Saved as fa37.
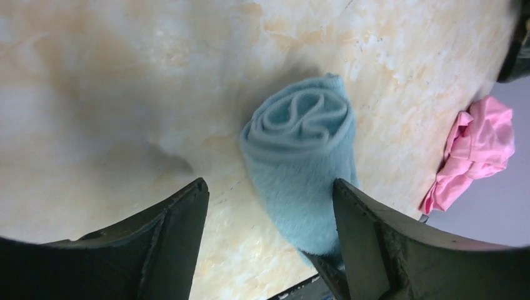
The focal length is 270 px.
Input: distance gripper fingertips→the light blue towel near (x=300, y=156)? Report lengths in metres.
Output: 0.023
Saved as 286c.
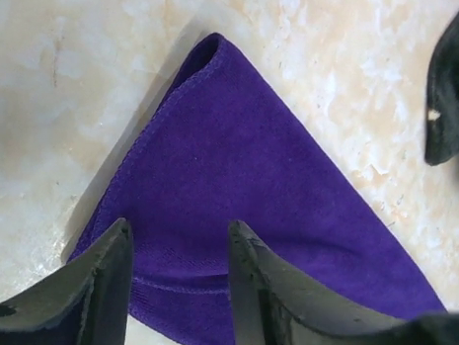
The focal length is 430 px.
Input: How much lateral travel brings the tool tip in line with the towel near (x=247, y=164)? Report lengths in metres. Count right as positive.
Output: 0.040
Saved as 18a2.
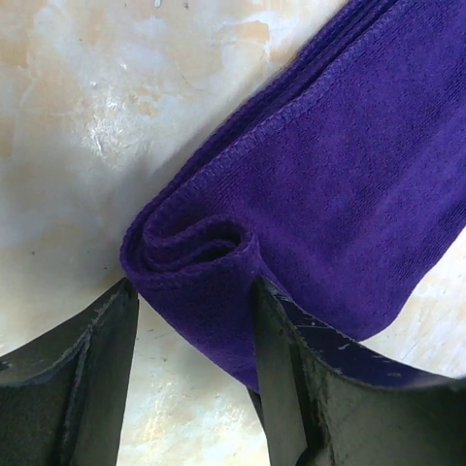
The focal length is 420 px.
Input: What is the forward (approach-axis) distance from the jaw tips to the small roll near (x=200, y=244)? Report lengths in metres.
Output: 0.009
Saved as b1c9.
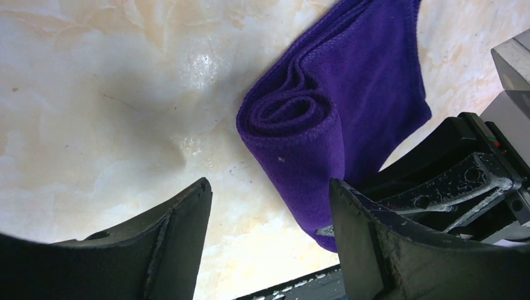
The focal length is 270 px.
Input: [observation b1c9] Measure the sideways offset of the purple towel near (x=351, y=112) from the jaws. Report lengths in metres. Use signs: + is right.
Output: 0.065
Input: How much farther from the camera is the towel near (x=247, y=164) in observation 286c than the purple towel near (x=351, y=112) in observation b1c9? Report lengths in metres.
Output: 0.033
